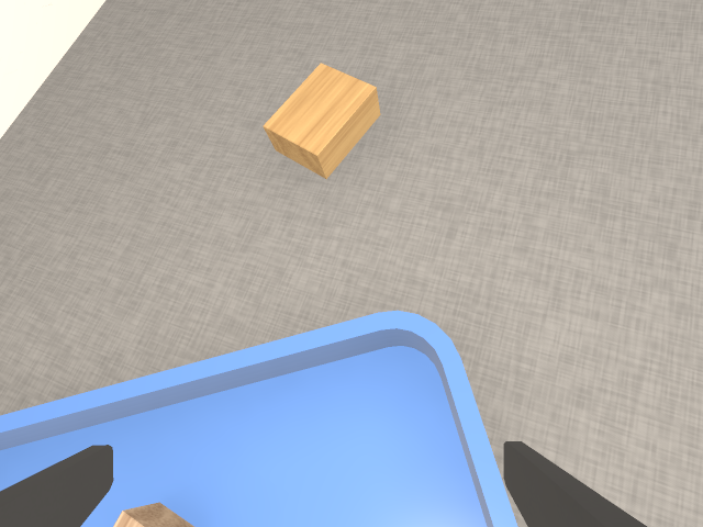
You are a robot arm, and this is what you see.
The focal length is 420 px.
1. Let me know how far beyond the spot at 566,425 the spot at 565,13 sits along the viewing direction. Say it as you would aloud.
nine centimetres
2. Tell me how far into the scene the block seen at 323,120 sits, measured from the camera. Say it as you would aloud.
twenty-three centimetres
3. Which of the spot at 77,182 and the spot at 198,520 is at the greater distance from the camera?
the spot at 77,182
